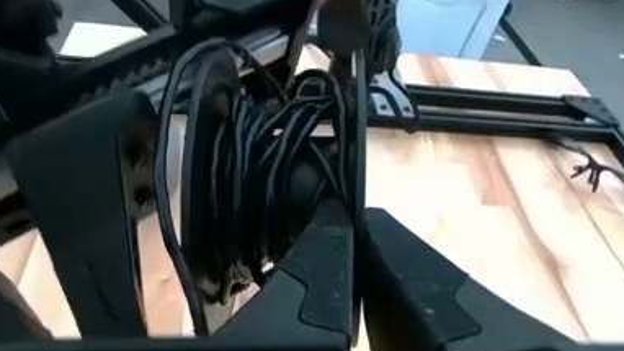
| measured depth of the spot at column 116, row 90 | 0.128 m |
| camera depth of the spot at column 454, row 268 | 0.078 m |
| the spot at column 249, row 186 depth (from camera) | 0.117 m |
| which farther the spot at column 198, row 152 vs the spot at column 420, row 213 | the spot at column 420, row 213 |
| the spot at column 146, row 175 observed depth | 0.123 m |
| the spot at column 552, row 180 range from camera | 0.635 m |
